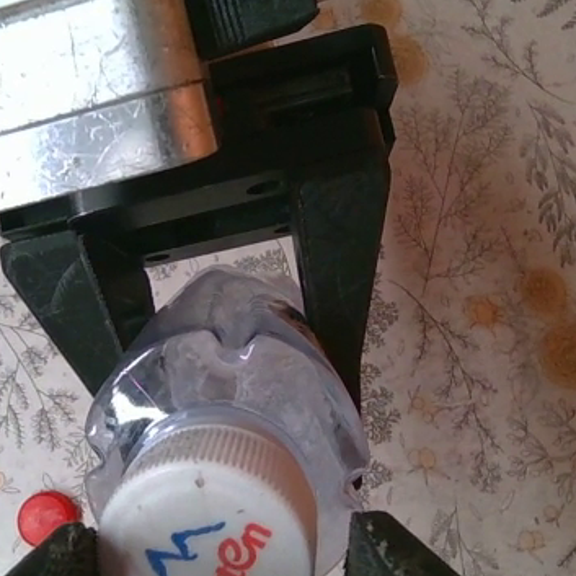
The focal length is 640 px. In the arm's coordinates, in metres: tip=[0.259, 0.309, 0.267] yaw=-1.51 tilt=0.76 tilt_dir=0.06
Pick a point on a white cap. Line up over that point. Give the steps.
White cap: pixel (208, 521)
Where the gripper would land: (226, 545)
Offset right in the picture ~ -0.003 m
Offset up in the picture ~ 0.003 m
Picture right, in the arm's axes = (cos(yaw), sin(yaw)) = (cos(-1.51), sin(-1.51)) = (0.061, -0.998)
Picture up, in the arm's axes = (-sin(yaw), cos(yaw)) = (0.998, 0.061)
Move = offset right * picture right + offset up * picture up = -0.003 * (0.061, -0.998) + 0.003 * (0.998, 0.061) = (0.003, 0.003) m
New position = tip + move = (0.259, 0.309) + (0.003, 0.003) = (0.262, 0.312) m
Length of the move = sqrt(0.003**2 + 0.003**2) = 0.004 m
Already lined up (within 0.02 m)? 0.004 < 0.02, so yes
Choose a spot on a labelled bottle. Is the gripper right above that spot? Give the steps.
Labelled bottle: pixel (227, 436)
Where the gripper would land: (226, 545)
Offset right in the picture ~ 0.001 m
Offset up in the picture ~ 0.016 m
Picture right, in the arm's axes = (cos(yaw), sin(yaw)) = (cos(-1.51), sin(-1.51)) = (0.061, -0.998)
Picture up, in the arm's axes = (-sin(yaw), cos(yaw)) = (0.998, 0.061)
Move = offset right * picture right + offset up * picture up = 0.001 * (0.061, -0.998) + 0.016 * (0.998, 0.061) = (0.016, 0.000) m
New position = tip + move = (0.259, 0.309) + (0.016, 0.000) = (0.275, 0.309) m
Length of the move = sqrt(0.016**2 + 0.000**2) = 0.016 m
Lined up (within 0.02 m)? 0.016 < 0.02, so yes
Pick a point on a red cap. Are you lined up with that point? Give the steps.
Red cap: pixel (44, 513)
Where the gripper would land: (226, 545)
Offset right in the picture ~ -0.096 m
Offset up in the picture ~ 0.009 m
Picture right, in the arm's axes = (cos(yaw), sin(yaw)) = (cos(-1.51), sin(-1.51)) = (0.061, -0.998)
Picture up, in the arm's axes = (-sin(yaw), cos(yaw)) = (0.998, 0.061)
Move = offset right * picture right + offset up * picture up = -0.096 * (0.061, -0.998) + 0.009 * (0.998, 0.061) = (0.003, 0.096) m
New position = tip + move = (0.259, 0.309) + (0.003, 0.096) = (0.262, 0.405) m
Length of the move = sqrt(0.003**2 + 0.096**2) = 0.096 m
Lined up (within 0.02 m)? 0.096 >= 0.02, so no
